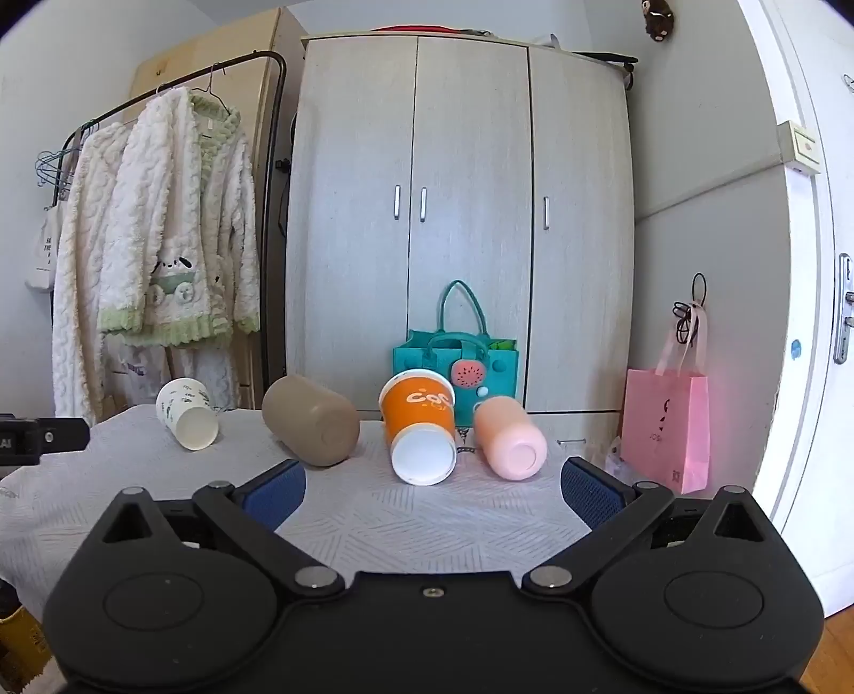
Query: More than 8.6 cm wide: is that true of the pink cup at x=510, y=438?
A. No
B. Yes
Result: A
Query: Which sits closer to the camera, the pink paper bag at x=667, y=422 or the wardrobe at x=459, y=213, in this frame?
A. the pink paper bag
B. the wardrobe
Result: A
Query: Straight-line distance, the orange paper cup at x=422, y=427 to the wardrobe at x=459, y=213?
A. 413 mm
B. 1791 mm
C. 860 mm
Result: C
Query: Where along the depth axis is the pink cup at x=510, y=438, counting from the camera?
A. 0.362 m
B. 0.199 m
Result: A
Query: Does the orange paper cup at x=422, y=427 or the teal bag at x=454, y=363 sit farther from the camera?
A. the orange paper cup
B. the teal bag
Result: B
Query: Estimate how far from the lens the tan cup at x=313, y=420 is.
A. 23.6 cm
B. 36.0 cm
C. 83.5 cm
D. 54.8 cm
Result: B
